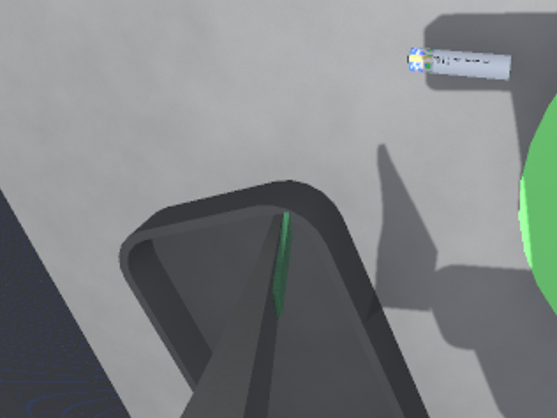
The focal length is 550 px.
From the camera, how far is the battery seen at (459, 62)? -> The camera is 0.221 m from the battery seen at (459, 62).
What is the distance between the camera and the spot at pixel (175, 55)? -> Somewhere near 0.290 m.
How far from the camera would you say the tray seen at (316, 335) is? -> Estimated at 0.351 m.
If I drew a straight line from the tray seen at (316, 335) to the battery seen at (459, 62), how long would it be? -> Approximately 0.197 m.
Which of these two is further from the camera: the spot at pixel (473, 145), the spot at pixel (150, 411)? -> The farther one is the spot at pixel (150, 411).
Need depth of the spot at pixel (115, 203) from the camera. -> About 0.364 m.
